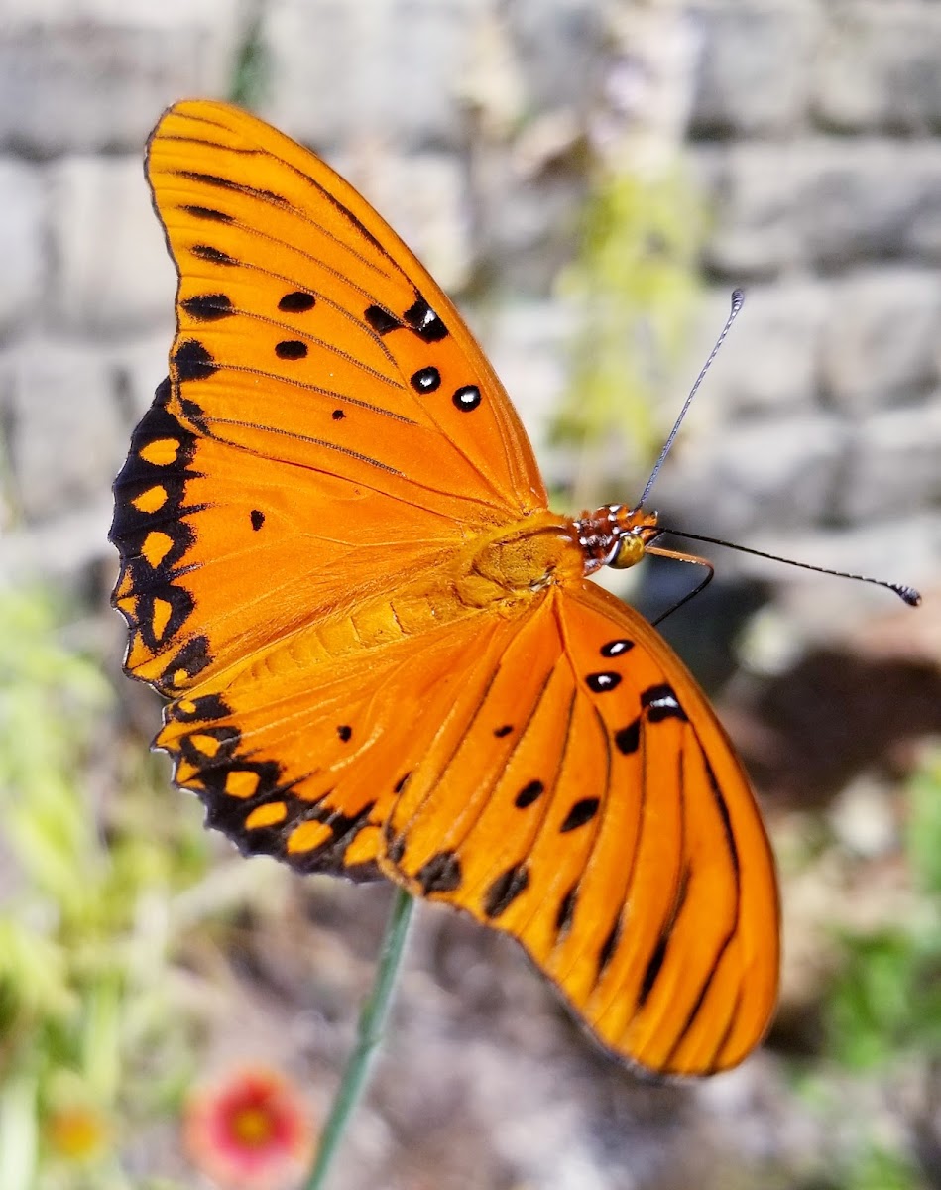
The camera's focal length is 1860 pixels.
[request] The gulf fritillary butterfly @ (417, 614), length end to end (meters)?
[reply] 0.070m.
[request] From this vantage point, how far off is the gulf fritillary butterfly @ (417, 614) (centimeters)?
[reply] 12.6cm.
